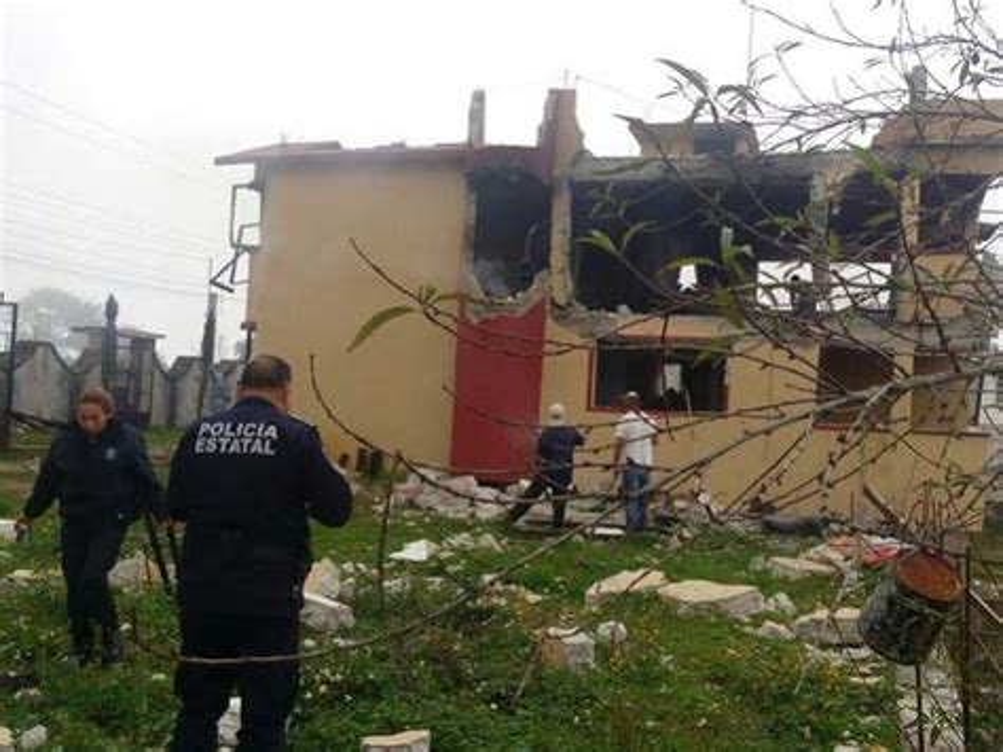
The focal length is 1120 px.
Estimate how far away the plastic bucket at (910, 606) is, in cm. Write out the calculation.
Opposite edges: (938, 552), (881, 656)
Physical span: about 32.1 cm
Span in pixels = sqrt((938 - 881)^2 + (656 - 552)^2) = 119 px
Depth = focal length * physical span / span in pixels = 1120 * 32.1 / 119 = 302.1 cm
